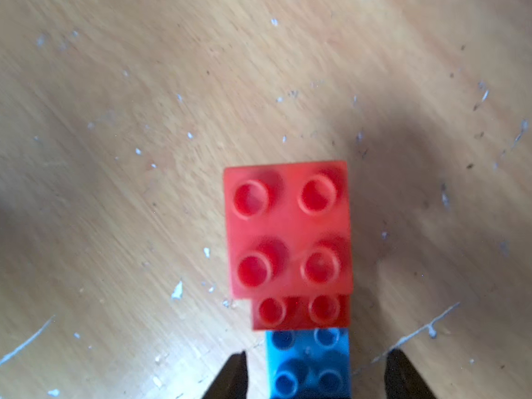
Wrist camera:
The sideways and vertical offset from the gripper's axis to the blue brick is 0.1 cm to the right and 0.1 cm down.
